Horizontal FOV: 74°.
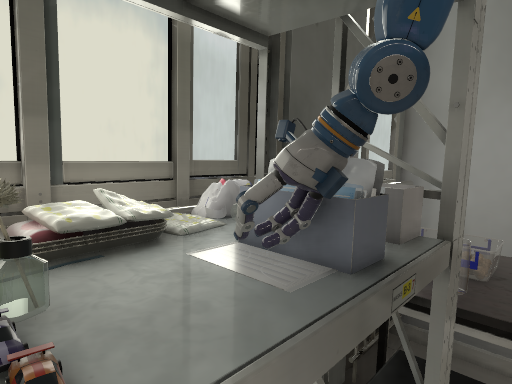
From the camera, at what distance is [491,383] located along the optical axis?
69.89 inches

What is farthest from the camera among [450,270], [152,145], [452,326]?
[152,145]

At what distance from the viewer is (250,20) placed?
0.795m

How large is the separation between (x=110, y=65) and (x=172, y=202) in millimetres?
363

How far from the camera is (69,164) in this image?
0.729 m

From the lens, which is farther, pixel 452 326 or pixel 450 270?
pixel 452 326

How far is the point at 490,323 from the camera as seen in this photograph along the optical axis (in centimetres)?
88.5

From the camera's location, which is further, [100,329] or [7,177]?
[7,177]

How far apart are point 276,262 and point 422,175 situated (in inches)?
17.20

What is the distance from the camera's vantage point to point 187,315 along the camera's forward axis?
32.0cm

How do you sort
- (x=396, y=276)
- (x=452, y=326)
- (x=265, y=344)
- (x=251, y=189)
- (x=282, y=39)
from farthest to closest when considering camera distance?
1. (x=282, y=39)
2. (x=452, y=326)
3. (x=396, y=276)
4. (x=251, y=189)
5. (x=265, y=344)

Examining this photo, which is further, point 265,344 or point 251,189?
point 251,189

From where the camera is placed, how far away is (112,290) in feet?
1.219

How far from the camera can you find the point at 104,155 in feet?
2.636

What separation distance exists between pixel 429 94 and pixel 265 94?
1.516m

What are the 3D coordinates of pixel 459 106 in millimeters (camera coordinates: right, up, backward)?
(367, 154, -616)

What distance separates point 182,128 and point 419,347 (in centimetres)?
202.5

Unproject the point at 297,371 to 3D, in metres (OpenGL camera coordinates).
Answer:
(0.034, -0.147, -0.280)

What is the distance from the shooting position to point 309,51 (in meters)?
1.256

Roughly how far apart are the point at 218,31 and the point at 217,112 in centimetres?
27.9

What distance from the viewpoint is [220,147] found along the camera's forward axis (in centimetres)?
105.7

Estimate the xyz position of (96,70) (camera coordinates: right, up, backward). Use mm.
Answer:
(-360, 275, -772)

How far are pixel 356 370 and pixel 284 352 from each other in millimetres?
1747
